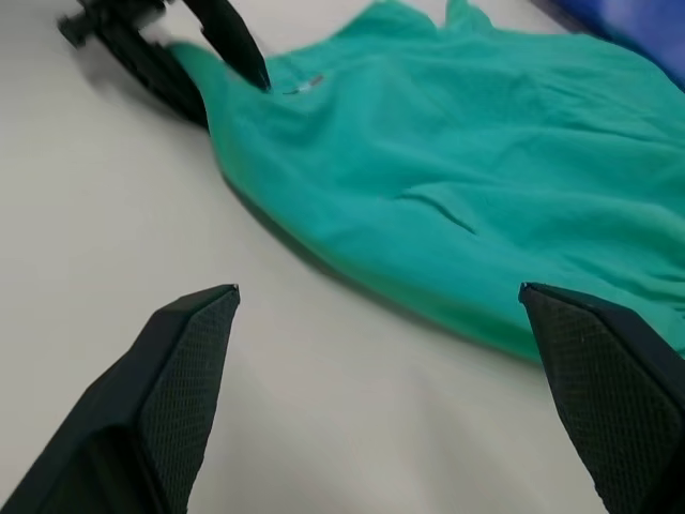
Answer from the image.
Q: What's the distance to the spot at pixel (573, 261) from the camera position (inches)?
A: That's 9.2 inches.
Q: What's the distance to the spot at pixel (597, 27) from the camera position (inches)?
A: That's 18.5 inches.
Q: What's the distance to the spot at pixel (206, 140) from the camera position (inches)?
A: That's 8.8 inches.
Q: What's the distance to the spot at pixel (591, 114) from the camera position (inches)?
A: That's 13.3 inches.
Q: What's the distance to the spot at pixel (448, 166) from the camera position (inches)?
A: That's 9.6 inches.
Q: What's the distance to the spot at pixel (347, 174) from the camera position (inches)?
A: That's 8.8 inches.
